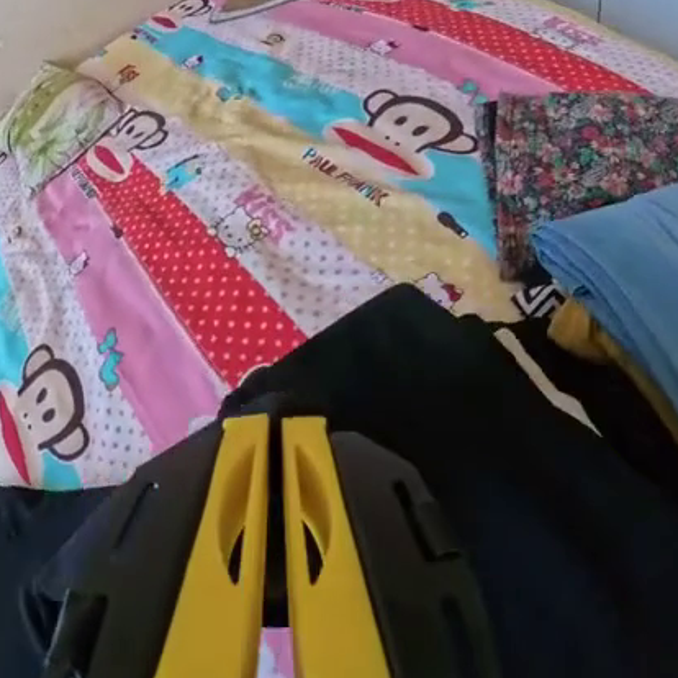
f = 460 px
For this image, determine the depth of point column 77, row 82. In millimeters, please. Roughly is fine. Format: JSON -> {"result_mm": 859}
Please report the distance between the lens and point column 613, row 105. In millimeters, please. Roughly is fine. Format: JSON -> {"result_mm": 556}
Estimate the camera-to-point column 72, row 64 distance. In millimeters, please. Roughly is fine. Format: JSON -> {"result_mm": 1042}
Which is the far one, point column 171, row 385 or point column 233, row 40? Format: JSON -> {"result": "point column 233, row 40"}
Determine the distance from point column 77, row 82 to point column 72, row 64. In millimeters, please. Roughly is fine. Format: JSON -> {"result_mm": 304}
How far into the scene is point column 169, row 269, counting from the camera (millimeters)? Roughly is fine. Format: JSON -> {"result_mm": 590}
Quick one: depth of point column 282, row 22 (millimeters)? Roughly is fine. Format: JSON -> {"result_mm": 888}
